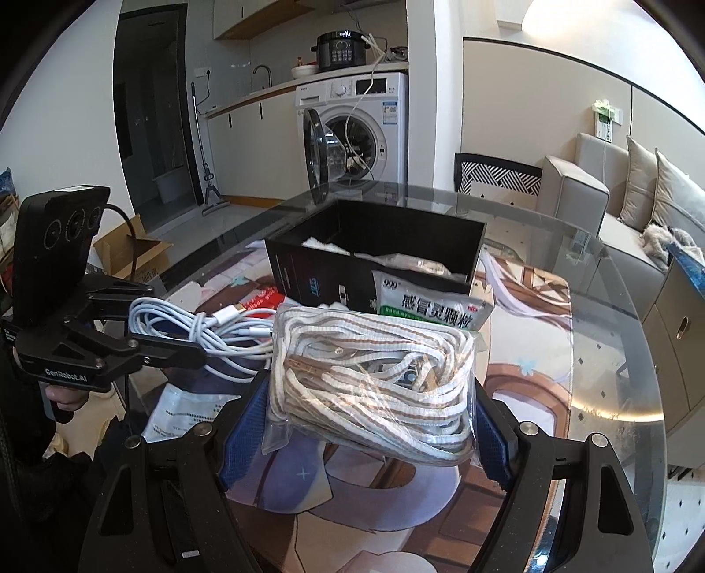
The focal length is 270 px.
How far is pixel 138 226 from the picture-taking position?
1.016 m

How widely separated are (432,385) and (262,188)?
2057mm

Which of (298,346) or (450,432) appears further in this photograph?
(298,346)

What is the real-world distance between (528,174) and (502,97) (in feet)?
1.599

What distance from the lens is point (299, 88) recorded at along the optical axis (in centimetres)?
105.4

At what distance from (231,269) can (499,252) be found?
369 mm

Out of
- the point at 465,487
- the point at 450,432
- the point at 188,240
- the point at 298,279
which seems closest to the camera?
the point at 450,432

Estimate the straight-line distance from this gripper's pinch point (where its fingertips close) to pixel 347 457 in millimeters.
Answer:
64

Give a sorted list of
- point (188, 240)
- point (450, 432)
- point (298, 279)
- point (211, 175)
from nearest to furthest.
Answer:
point (450, 432)
point (298, 279)
point (188, 240)
point (211, 175)

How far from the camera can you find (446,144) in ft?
3.672

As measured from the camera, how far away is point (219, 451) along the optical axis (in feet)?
0.208

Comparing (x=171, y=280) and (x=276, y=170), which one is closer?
(x=171, y=280)

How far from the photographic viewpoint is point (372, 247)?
1.041 feet

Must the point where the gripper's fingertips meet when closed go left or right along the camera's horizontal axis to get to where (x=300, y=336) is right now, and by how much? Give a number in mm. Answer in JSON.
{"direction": "left", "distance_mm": 30}

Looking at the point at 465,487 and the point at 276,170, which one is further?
the point at 276,170

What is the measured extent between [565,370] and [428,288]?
0.497 feet

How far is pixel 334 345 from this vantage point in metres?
0.113

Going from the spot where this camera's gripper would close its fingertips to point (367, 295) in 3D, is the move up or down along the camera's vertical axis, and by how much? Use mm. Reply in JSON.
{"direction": "up", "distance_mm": 43}

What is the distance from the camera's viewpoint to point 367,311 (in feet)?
0.714

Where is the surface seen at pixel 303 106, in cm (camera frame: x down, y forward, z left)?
(-103.5, 110.0, 32.3)

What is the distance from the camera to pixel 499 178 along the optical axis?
1340 mm

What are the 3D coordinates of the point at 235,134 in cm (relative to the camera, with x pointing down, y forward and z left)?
(-128.8, 156.5, 98.3)

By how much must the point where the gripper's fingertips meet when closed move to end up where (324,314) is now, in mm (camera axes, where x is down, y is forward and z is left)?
(-32, -7, 19)

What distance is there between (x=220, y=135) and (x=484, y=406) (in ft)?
7.960

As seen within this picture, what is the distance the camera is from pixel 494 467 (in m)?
0.067

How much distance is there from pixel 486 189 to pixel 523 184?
23.9cm

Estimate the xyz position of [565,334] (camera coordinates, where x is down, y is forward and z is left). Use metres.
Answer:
(0.030, 0.218, -0.202)
